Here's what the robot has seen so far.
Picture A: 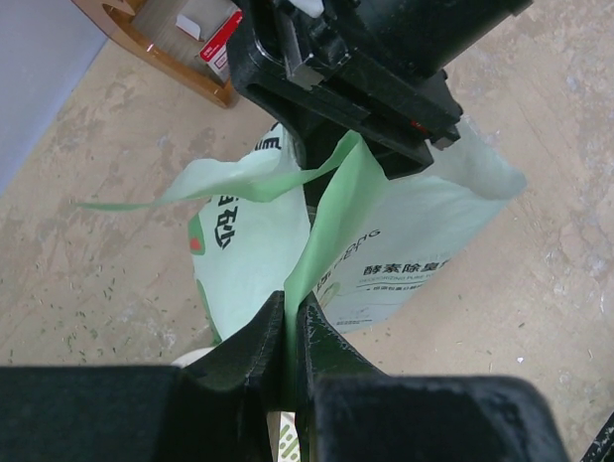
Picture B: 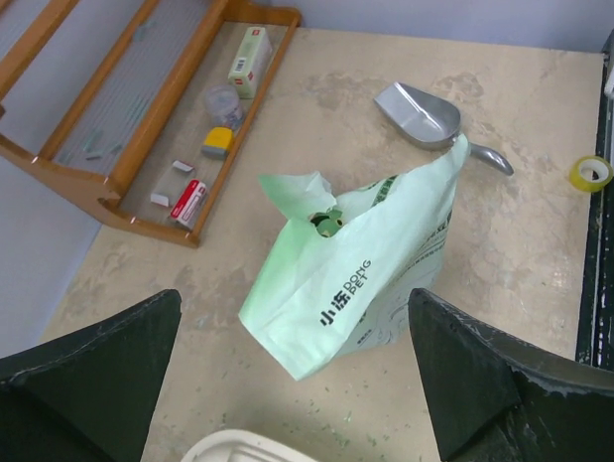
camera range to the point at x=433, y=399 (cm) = 12
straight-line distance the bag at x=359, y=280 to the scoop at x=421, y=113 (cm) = 37
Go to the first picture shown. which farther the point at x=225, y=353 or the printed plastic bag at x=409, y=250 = printed plastic bag at x=409, y=250
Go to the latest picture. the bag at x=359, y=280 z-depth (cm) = 33
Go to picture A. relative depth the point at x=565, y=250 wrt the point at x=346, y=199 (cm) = 25
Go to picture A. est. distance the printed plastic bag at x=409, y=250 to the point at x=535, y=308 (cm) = 25
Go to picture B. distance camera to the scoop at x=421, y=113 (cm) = 60
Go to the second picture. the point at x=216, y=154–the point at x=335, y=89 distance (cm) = 23
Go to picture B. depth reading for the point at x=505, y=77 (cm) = 61
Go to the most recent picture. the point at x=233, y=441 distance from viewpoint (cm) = 39
